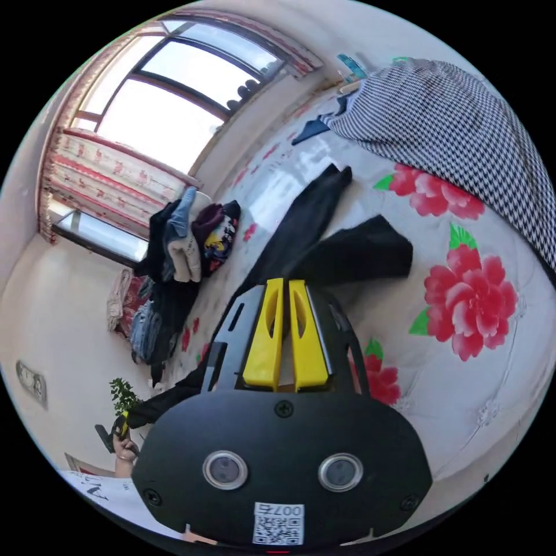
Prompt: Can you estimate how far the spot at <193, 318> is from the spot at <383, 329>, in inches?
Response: 29.2 in

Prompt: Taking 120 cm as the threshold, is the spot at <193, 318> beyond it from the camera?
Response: No

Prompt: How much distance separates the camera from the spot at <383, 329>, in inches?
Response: 6.4 in

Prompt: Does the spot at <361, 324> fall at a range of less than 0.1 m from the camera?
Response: No

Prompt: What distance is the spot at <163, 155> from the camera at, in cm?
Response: 104.5 cm

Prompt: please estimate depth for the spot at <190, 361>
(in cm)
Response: 57.3 cm

